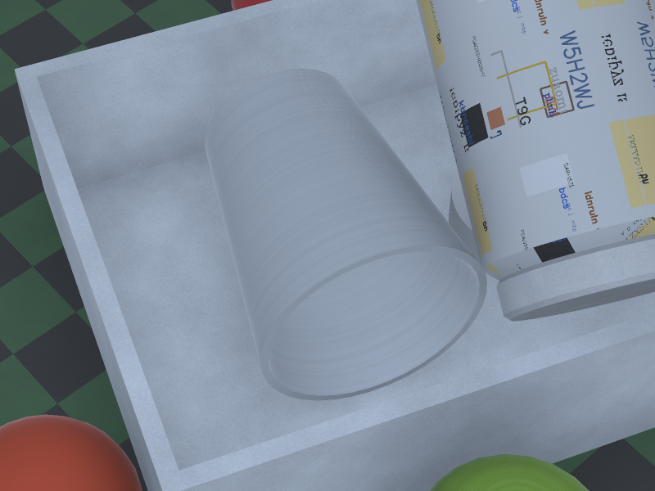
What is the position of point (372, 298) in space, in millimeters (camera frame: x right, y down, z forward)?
(18, 21, 589)

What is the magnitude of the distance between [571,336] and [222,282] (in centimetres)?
14.3

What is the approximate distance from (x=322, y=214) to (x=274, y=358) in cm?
6.5

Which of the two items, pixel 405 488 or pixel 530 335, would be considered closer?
pixel 405 488

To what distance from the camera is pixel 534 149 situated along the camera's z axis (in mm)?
503

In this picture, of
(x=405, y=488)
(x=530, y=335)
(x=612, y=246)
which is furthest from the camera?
(x=530, y=335)

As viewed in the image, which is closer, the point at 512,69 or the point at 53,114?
the point at 512,69

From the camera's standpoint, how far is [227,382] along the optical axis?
57.8cm

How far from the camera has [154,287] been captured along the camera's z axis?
1.985ft

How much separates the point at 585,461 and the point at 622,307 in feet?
0.237

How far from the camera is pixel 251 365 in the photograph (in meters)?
0.582

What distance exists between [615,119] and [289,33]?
16.6 centimetres

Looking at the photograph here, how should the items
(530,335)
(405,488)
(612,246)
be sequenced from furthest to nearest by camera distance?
(530,335) → (405,488) → (612,246)

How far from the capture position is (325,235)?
1.687 feet

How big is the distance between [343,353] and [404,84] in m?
0.146

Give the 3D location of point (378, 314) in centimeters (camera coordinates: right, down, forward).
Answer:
(2.0, 2.7, 58.6)

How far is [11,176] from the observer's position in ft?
2.116

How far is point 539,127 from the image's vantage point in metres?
0.502

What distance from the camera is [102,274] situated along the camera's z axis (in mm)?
520

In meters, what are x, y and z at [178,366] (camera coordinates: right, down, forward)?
(-0.059, 0.048, 0.582)

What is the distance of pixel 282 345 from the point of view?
56.5cm

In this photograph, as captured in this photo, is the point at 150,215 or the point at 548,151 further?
the point at 150,215

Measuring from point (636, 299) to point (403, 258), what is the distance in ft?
0.323
